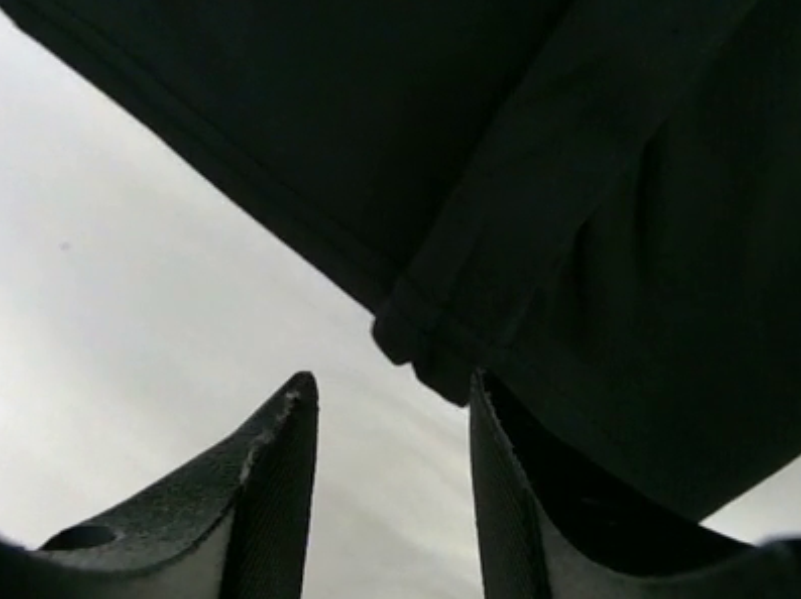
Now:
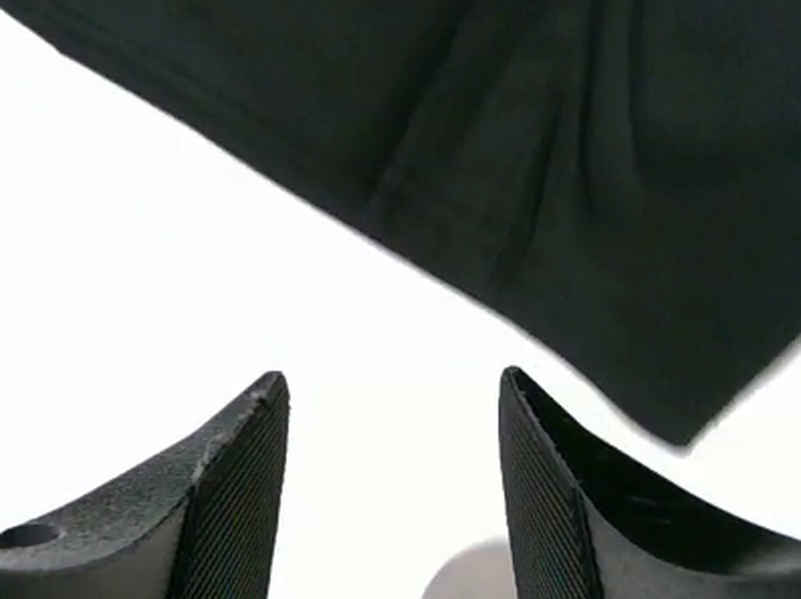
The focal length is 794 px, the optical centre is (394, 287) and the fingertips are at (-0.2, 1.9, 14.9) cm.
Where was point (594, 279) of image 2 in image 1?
[577, 374]
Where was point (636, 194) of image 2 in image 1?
[629, 300]
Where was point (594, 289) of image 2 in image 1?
[575, 383]
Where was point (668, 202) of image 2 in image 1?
[667, 308]
